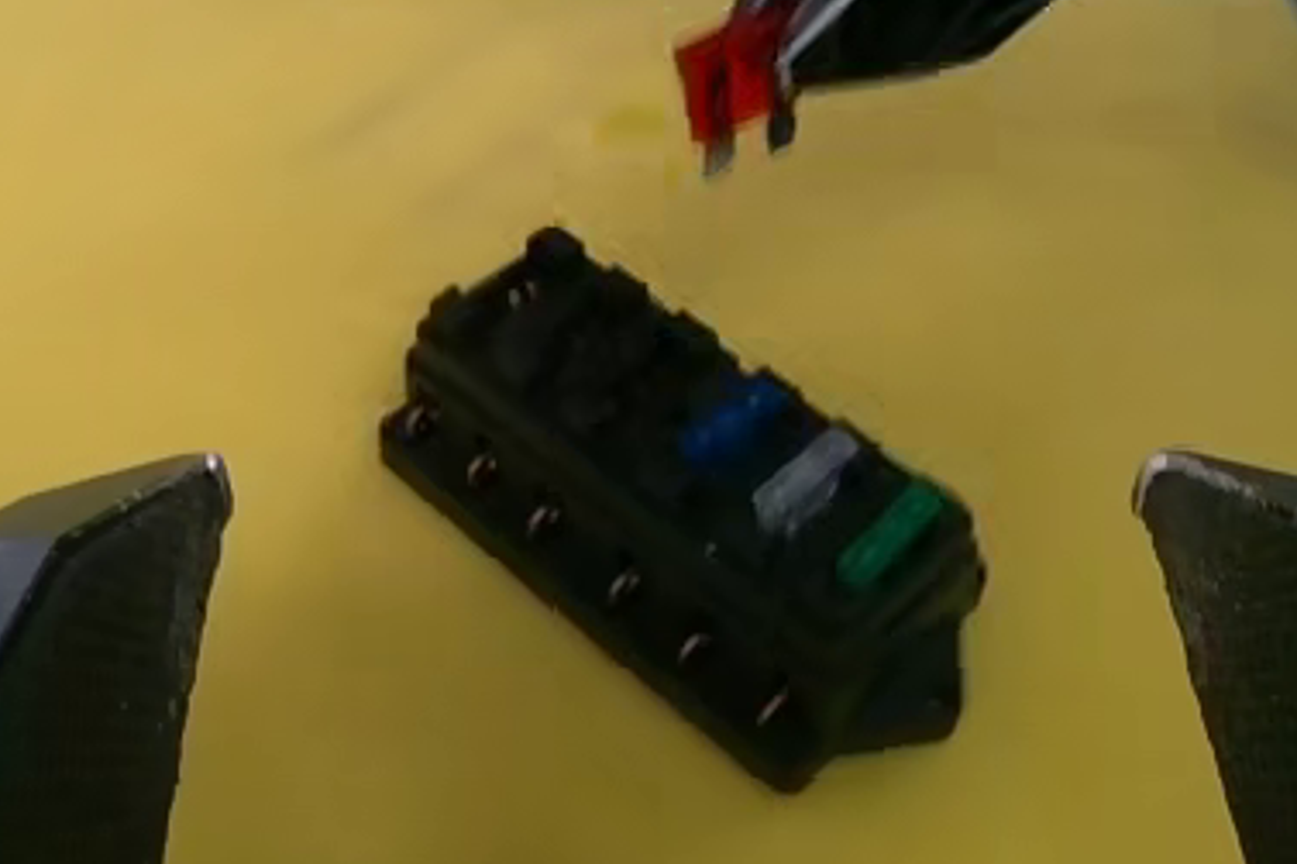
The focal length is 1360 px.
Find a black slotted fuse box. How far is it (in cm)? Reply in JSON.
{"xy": [741, 549], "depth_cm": 18.0}
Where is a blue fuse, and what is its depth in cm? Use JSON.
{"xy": [734, 425], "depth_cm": 19.1}
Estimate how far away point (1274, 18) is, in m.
0.334
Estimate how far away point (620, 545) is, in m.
0.199
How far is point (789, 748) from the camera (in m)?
0.187
